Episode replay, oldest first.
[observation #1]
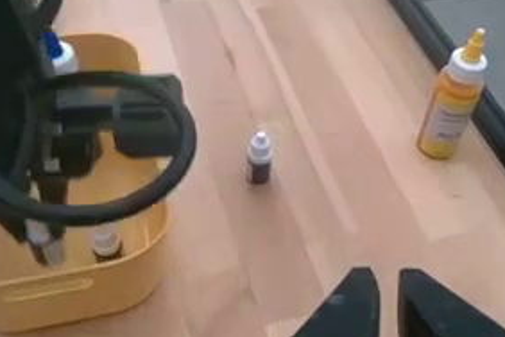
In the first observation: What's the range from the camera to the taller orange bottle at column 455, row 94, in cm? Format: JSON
{"result_cm": 44.8}
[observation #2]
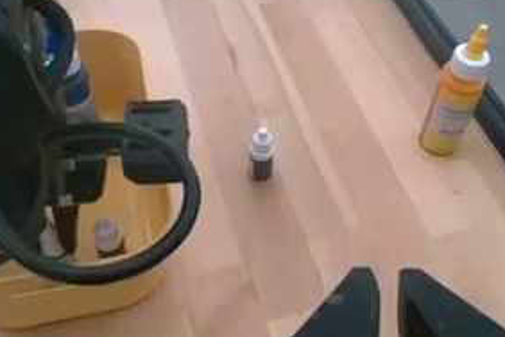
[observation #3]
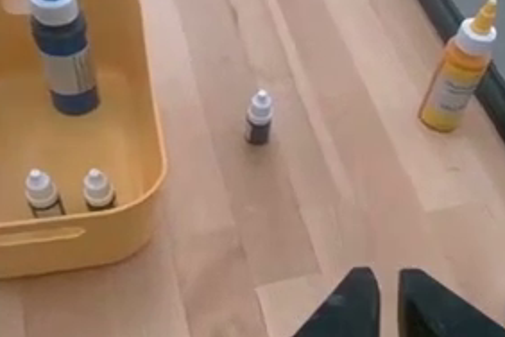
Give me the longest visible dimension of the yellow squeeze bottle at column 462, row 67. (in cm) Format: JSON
{"result_cm": 11.3}
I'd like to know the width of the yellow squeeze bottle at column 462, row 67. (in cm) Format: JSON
{"result_cm": 3.6}
